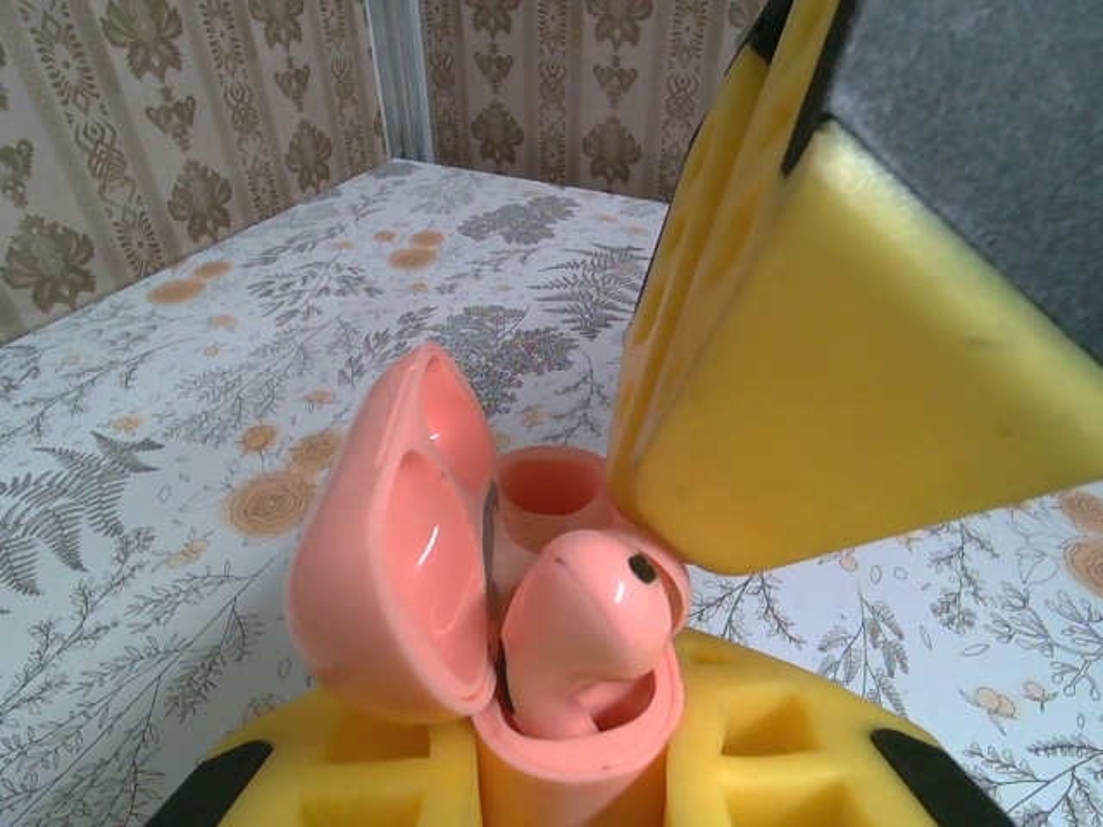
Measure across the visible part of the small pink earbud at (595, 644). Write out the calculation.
Real size ≈ 1.4 cm
Edges: (517, 591), (641, 676)
Size in pixels = √((641 − 517)² + (676 − 591)²) = 150 px
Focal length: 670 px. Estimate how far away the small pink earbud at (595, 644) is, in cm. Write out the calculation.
Depth = focal length × real size ÷ size in pixels = 670 × 1.4 ÷ 150 = 6.3 cm
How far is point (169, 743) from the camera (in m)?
0.241
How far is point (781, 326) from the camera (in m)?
0.051
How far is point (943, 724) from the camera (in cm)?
24.9
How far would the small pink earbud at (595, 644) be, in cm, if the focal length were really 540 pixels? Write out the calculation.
Depth = focal length × real size ÷ size in pixels = 540 × 1.4 ÷ 150 = 5.0 cm
